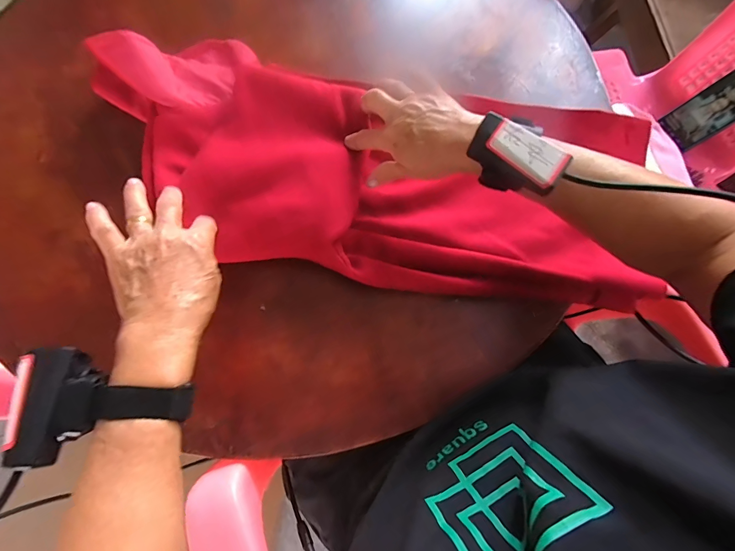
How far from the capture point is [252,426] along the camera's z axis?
1.123ft

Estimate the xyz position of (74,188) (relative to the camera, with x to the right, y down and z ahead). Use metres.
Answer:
(-0.326, -0.097, 0.406)

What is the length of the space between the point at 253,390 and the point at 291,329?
2.67 inches

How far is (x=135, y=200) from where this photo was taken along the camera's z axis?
12.27 inches

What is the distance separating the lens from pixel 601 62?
2.240 feet

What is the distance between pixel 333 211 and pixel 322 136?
0.325 ft

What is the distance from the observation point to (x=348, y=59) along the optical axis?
47.6 centimetres

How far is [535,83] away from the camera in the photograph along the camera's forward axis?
47.4cm

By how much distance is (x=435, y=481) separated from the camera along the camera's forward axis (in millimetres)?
260

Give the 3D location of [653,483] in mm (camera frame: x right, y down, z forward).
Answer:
(139, 102, 178)

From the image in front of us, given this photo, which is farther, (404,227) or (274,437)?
(404,227)

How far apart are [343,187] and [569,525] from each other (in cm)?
31.6

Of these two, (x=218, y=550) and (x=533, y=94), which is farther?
(x=533, y=94)

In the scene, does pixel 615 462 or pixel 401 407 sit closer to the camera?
pixel 615 462

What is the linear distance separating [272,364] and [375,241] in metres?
0.160

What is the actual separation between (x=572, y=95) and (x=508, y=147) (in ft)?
0.956

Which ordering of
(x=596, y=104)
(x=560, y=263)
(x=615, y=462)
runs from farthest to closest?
(x=596, y=104), (x=560, y=263), (x=615, y=462)

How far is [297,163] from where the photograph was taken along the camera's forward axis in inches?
15.05

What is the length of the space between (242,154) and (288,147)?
0.048 meters

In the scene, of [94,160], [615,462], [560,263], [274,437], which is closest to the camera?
[615,462]

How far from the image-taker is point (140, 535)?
21.2 cm

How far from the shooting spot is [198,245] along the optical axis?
300mm

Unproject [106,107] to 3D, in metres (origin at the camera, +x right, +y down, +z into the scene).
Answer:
(-0.314, -0.202, 0.438)
